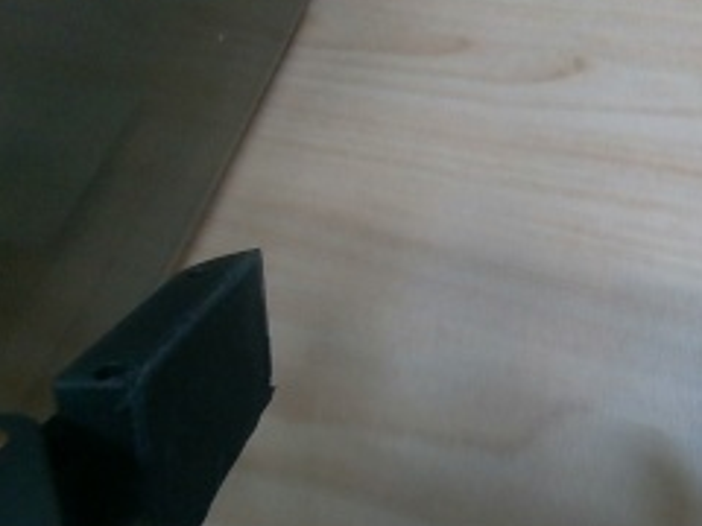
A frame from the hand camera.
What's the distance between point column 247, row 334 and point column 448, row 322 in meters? Roughly 0.058 m.
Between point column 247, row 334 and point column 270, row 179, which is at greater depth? Point column 270, row 179.
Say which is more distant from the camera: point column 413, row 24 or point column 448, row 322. Point column 413, row 24.
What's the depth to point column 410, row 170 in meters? Roughly 0.156 m.
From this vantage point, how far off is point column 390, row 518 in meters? Roughly 0.115 m.
